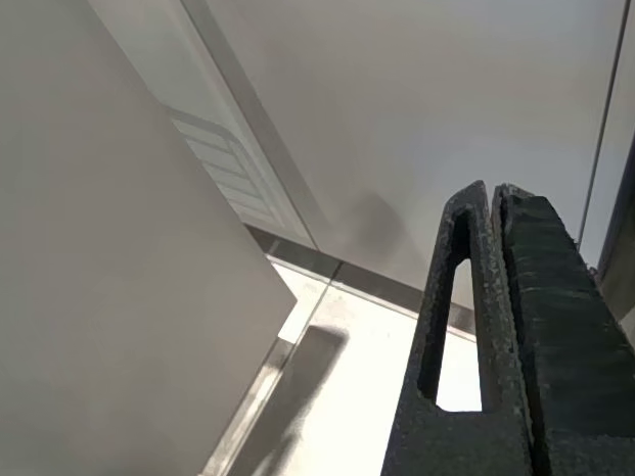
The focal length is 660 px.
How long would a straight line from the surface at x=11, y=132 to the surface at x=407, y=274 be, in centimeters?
about 43.3 cm
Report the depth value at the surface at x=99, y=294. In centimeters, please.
about 52.5 cm
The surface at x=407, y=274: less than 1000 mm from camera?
yes
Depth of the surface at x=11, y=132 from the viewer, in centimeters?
about 41.7 cm
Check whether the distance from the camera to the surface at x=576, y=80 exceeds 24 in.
no
